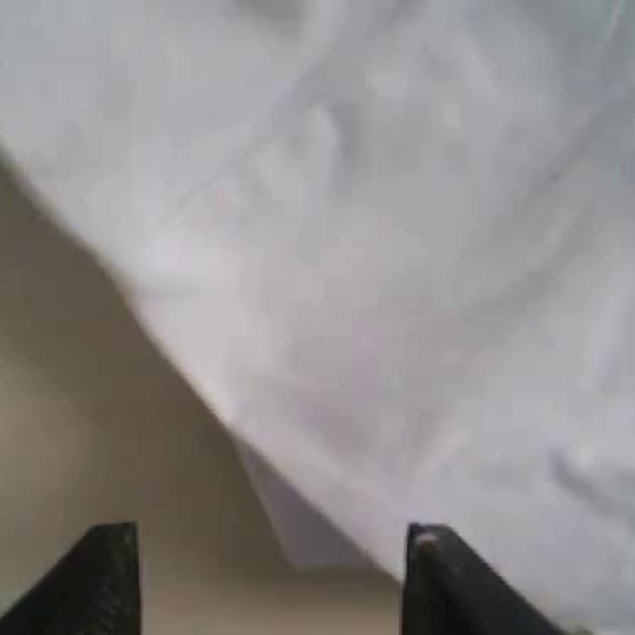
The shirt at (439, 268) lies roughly 68 millimetres from the fingertips.
